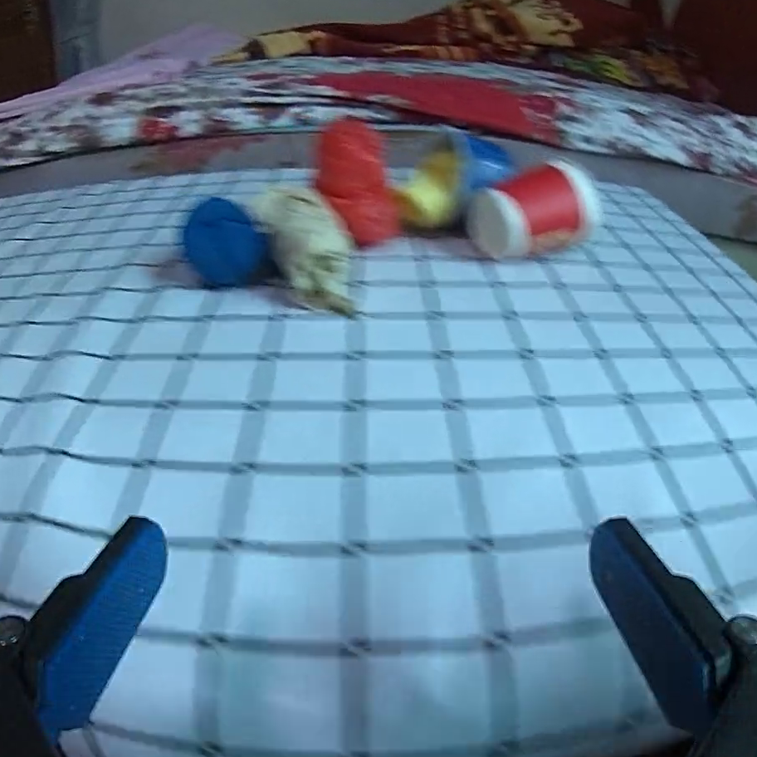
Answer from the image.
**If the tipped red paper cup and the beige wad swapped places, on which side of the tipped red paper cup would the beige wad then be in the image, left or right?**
right

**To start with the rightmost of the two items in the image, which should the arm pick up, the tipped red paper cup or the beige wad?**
the tipped red paper cup

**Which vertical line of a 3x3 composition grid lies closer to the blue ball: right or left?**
left

